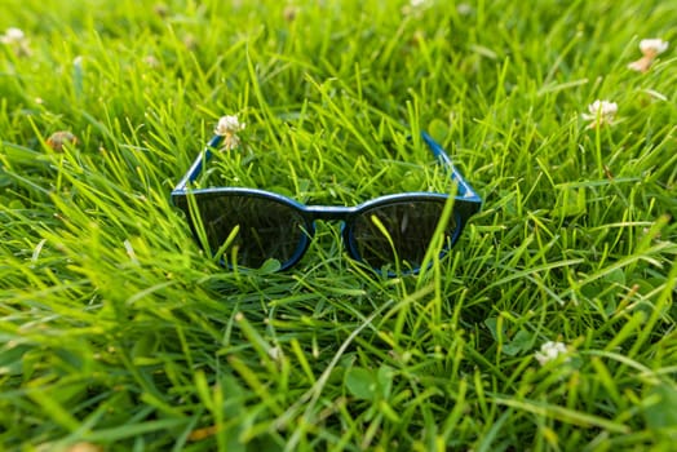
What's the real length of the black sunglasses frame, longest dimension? 14.1cm
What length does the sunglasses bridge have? 2.2cm
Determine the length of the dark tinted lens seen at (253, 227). 5.1cm
